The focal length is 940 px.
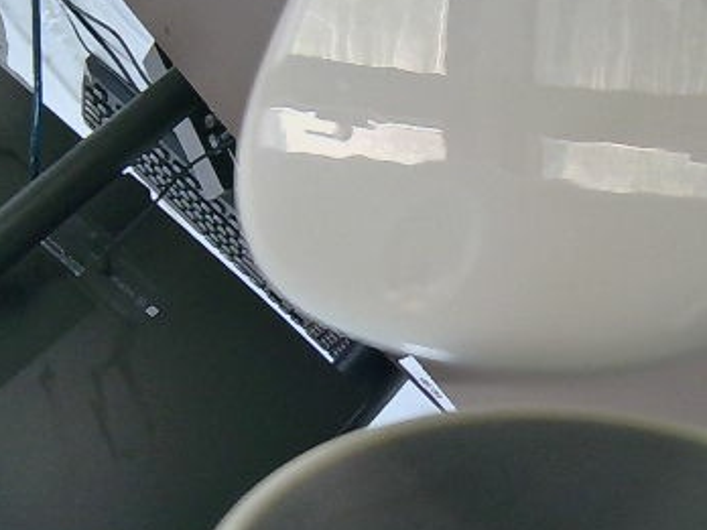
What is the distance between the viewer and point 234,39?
1.935 feet

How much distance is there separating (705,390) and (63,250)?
0.50 meters

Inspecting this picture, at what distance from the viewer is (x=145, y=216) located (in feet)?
2.60

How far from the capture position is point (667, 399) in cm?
53.6

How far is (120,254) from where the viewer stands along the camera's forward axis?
776 mm

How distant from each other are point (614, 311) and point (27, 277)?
0.65 metres

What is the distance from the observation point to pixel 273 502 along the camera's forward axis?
0.13 m

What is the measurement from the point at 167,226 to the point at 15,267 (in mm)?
120

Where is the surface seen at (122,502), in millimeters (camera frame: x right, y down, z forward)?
(-171, 178, 713)

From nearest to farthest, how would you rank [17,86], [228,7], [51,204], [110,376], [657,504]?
[657,504], [228,7], [51,204], [110,376], [17,86]

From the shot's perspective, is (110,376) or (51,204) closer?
(51,204)

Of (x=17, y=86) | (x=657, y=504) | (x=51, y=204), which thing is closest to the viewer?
(x=657, y=504)

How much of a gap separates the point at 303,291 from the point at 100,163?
53.8cm

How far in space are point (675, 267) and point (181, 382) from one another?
636 mm

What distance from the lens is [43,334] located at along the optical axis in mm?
737

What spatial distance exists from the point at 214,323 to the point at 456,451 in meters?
0.65

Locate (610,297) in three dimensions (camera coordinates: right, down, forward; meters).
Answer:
(0.045, 0.006, 0.162)

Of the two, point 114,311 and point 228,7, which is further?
point 114,311

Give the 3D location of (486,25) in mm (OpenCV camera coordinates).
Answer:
(25, -45, 177)

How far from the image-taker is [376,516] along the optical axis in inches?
5.42

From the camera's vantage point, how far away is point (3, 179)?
77.1 centimetres

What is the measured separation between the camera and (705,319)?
0.525ft
